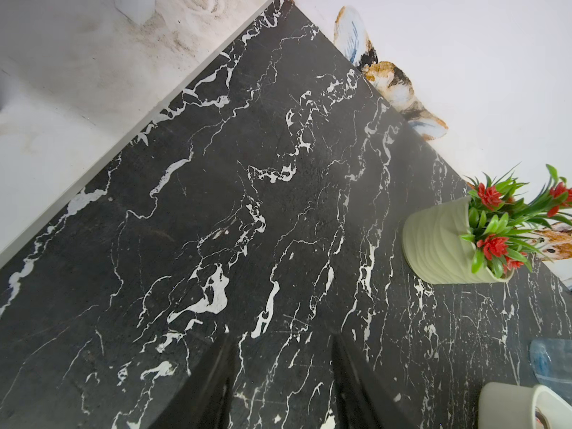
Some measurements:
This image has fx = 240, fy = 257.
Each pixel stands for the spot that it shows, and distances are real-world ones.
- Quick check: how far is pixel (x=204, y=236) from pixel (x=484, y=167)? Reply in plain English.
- Between pixel (x=204, y=236) and pixel (x=484, y=167), the distance is 56.7 centimeters.
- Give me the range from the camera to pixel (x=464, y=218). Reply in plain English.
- The image puts pixel (x=464, y=218) at a depth of 27.4 centimeters.
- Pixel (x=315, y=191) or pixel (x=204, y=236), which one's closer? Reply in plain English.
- Pixel (x=204, y=236) and pixel (x=315, y=191) differ in depth, and the closer of them is pixel (x=204, y=236).
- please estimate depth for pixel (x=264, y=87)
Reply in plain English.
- In camera coordinates, pixel (x=264, y=87) has a depth of 30.3 centimeters.
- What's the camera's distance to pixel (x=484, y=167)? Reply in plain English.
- The camera sees pixel (x=484, y=167) at a depth of 49.3 centimeters.
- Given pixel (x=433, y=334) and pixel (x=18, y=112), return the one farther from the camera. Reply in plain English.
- Between pixel (x=433, y=334) and pixel (x=18, y=112), the object deeper in the scene is pixel (x=433, y=334).
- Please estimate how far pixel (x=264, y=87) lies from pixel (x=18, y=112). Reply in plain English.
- Between pixel (x=264, y=87) and pixel (x=18, y=112), the distance is 22.7 centimeters.
